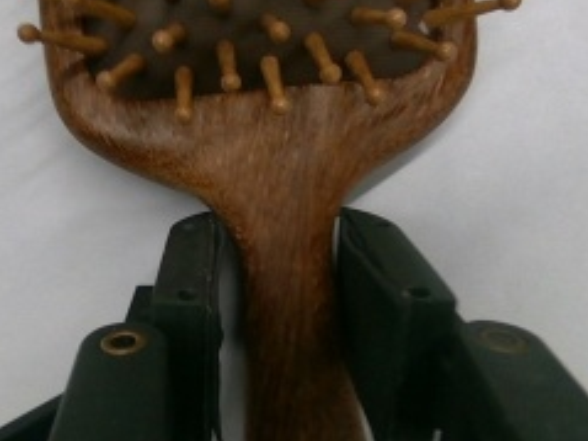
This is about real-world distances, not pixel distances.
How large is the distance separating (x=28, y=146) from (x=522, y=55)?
0.108 m

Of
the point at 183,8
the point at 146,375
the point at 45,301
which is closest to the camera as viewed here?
the point at 146,375

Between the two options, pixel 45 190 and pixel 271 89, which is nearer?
pixel 271 89

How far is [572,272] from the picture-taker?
0.117 m

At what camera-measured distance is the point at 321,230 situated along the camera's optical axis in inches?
3.54

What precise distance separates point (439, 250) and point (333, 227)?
0.108 feet

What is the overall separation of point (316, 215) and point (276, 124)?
0.054 feet

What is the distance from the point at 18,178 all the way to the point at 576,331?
0.394ft

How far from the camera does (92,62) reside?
0.279ft

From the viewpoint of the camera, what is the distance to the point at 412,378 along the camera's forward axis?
74mm

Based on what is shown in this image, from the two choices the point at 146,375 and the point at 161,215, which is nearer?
the point at 146,375

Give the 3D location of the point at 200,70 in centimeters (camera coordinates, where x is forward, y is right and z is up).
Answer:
(8.6, -1.5, 2.5)

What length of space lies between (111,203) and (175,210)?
0.014 m

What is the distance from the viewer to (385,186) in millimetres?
115

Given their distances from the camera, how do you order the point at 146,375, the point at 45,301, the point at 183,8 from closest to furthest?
the point at 146,375
the point at 183,8
the point at 45,301

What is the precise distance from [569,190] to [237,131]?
0.073 meters

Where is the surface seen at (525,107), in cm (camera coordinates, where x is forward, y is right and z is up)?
(12.0, 4.8, 2.4)

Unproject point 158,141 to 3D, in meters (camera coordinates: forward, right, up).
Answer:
(0.087, -0.023, 0.013)

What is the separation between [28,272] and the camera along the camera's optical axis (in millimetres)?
106

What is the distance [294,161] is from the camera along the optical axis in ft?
0.293

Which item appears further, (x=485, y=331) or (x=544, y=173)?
(x=544, y=173)

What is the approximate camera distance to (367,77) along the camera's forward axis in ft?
0.289

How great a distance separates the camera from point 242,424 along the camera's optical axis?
94mm
